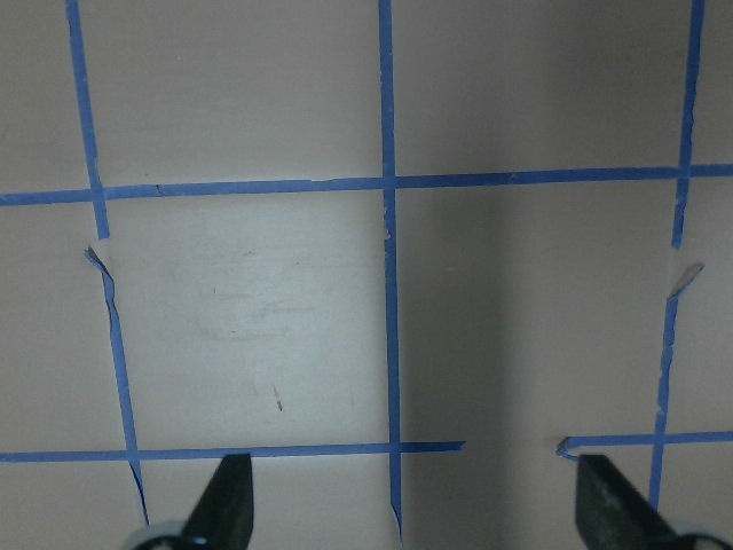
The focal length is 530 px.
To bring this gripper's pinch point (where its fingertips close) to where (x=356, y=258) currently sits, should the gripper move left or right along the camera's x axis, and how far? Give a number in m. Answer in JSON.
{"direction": "left", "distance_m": 0.024}

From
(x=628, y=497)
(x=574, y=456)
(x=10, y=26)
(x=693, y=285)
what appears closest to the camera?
(x=628, y=497)

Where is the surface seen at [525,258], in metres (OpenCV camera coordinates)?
(0.129, -0.013, 0.444)

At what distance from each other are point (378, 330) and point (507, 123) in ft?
0.658

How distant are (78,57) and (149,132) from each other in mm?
76

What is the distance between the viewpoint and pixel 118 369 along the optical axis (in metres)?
0.466

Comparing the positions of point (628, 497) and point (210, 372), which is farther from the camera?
point (210, 372)

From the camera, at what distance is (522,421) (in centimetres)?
47.6

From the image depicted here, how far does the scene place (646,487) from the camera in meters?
0.491

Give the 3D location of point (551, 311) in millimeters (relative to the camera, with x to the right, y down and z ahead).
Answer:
(154, 32, 454)

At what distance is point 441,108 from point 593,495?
0.339 meters

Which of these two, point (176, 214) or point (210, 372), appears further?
point (210, 372)

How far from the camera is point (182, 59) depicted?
0.409 metres

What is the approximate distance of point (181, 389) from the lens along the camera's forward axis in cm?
47.0

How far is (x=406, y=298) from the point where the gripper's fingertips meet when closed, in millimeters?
294

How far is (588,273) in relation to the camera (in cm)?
44.6

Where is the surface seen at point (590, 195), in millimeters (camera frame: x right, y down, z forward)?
(178, -64, 432)

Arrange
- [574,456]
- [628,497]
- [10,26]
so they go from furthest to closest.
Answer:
[574,456], [10,26], [628,497]

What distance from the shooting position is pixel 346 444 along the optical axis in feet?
1.579

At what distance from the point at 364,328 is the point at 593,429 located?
0.228 metres

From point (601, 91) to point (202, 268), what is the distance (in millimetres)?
353

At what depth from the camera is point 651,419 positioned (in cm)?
47.6

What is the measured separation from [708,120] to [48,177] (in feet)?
1.744

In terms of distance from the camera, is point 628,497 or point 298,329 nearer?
point 628,497

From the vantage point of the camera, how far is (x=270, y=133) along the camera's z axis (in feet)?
1.382

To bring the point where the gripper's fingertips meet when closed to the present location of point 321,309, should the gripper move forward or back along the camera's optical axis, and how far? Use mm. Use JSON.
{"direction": "forward", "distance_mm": 293}

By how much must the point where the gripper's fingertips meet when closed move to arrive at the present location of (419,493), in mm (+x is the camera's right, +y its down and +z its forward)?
(33, 145, 332)
